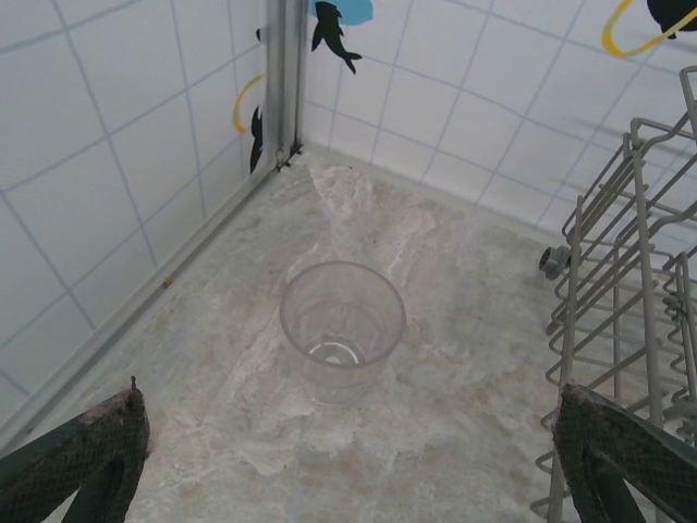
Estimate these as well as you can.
Distance of the point at [674, 479] from the lens? Report lengths in millimeters. Leave out the unit. 62
Could you estimate how far the point at [357, 193] is from the camera? Report lengths in millimeters. Leave out the unit. 494
Find out if the point at [148, 75] is farther than 200mm from the camera Yes
Depth-wise, how much farther is the point at [601, 206] than the point at [48, 183]? Report lengths in millimeters. Leave out the unit. 59
How far away does the point at [217, 408] sit from the point where this was shot? Report lengths in millimeters. Leave out the unit. 321
How far is the point at [280, 356] from me, looking through this camera? Report lengths in millimeters. Leave out the unit. 354
Please estimate how far the point at [674, 479] lies from the point at [357, 193]. Report lengths in millimeters. Leave out the unit. 448
